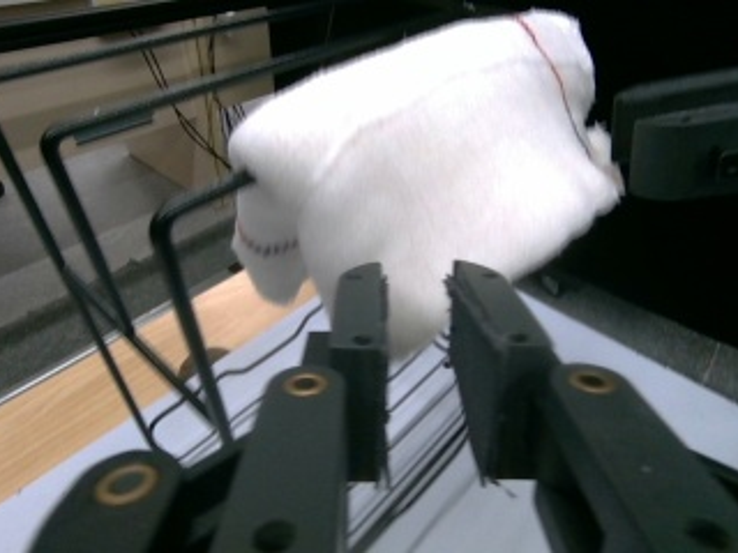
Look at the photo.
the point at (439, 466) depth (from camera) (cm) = 34.2
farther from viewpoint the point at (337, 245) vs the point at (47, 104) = point at (47, 104)
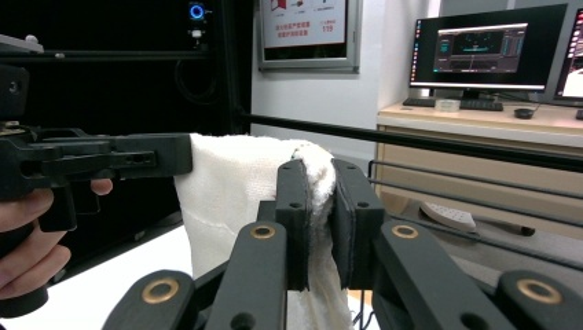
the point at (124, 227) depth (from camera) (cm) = 161.8
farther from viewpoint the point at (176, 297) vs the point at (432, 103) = point at (432, 103)
